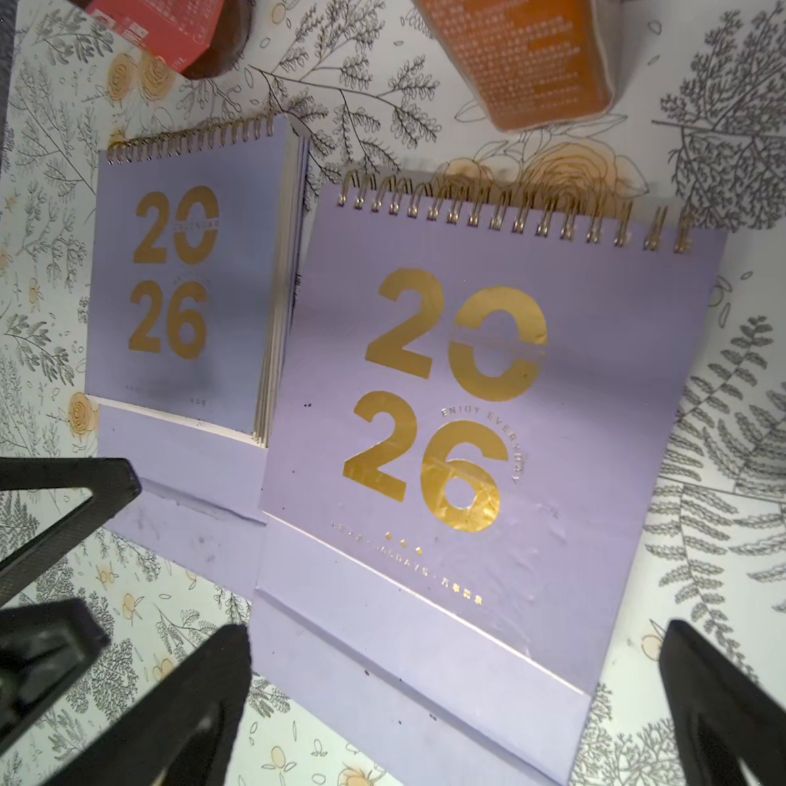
From the orange container located at <533, 61>, is the gripper toward the right or left edge of the image?
(A) left
(B) right
A
which way does the orange container located at <533, 61> need to move to get to the red container located at <152, 28>? left or right?
(A) right
(B) left
B
To get to the red container located at <152, 28>, which way along the depth axis does the orange container located at <533, 61> move, closer to the camera or farther from it?
(A) closer
(B) farther
B
